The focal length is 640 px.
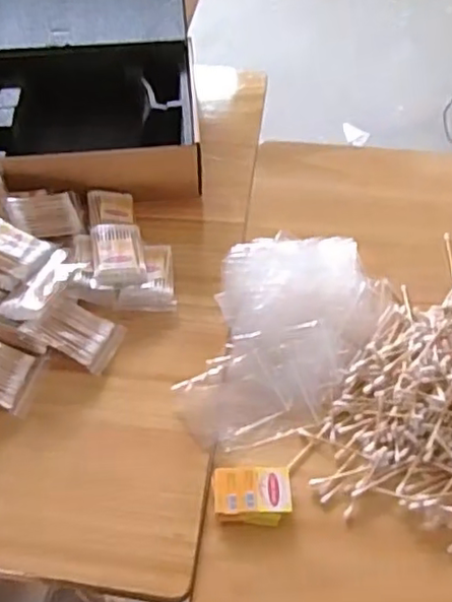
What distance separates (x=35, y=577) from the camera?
1.718 feet

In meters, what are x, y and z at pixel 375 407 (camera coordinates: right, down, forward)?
(0.138, 0.098, 0.612)

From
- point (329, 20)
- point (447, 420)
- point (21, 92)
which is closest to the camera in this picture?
point (447, 420)

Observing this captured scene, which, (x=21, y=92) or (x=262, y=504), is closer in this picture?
(x=262, y=504)

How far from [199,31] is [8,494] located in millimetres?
1927

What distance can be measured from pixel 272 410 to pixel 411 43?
1.958m

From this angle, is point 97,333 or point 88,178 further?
point 88,178

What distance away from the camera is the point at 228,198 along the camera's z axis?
2.694 ft

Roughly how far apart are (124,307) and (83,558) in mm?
253

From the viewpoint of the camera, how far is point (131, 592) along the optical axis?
51.9cm

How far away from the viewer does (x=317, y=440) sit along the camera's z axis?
0.604 metres

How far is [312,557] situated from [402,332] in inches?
9.71

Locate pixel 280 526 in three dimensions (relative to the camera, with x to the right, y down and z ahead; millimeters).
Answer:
(45, 186, 550)

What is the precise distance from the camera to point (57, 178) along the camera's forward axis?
76.8cm

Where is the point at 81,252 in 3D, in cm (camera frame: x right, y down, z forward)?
(-16.1, -5.5, 70.7)

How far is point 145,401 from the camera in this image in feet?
2.023

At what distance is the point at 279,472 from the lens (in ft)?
1.875

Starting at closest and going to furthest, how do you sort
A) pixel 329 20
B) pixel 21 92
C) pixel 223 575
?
pixel 223 575 < pixel 21 92 < pixel 329 20

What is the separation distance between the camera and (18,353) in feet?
2.074

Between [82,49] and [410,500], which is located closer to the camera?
[410,500]

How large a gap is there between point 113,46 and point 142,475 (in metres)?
0.613

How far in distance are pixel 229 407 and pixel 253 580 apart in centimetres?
15.0

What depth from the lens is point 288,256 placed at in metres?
0.697
